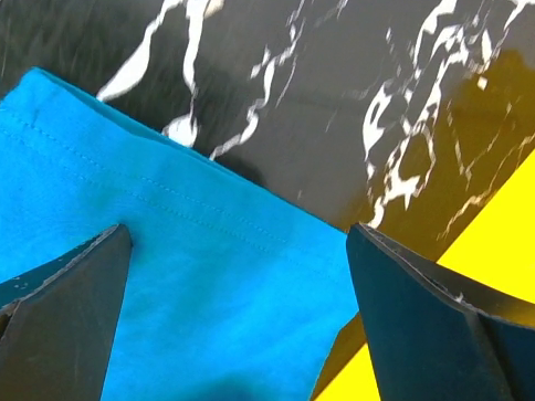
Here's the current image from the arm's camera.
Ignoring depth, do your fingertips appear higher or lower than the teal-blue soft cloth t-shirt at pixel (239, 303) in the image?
Higher.
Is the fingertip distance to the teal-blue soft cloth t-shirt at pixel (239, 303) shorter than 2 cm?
No.
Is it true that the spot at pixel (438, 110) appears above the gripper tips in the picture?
Yes.
